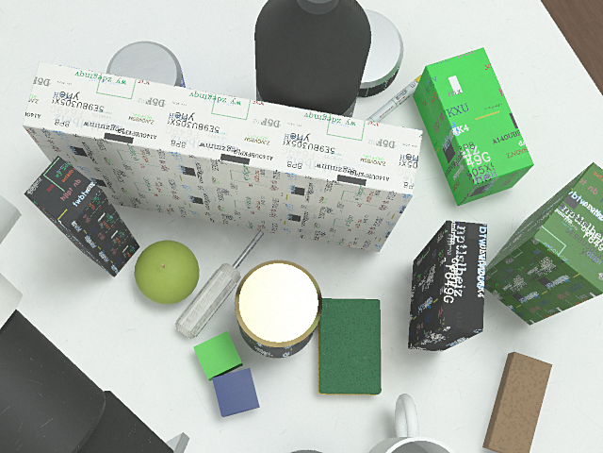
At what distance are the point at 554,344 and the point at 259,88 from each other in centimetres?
38.0

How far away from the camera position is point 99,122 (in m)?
0.67

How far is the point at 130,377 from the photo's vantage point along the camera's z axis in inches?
32.78

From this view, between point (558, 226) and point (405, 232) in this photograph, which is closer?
point (558, 226)

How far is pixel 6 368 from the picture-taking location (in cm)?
39.5

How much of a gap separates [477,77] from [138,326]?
1.297ft

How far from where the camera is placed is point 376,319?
2.719 feet

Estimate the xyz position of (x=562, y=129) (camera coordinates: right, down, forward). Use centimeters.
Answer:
(26.6, -9.8, 90.6)

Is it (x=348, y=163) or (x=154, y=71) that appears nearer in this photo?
(x=348, y=163)

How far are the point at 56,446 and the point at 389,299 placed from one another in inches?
19.65

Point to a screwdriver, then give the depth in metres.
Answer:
(212,295), 0.830 metres

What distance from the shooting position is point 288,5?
62.2 cm

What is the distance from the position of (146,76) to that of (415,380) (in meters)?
0.37

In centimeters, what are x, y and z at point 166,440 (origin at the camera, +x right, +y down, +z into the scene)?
(-12.5, 19.7, 82.1)

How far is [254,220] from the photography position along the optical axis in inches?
32.72

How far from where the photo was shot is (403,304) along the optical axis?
858 millimetres

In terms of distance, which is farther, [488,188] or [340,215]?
[488,188]

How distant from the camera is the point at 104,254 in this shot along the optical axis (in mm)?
774
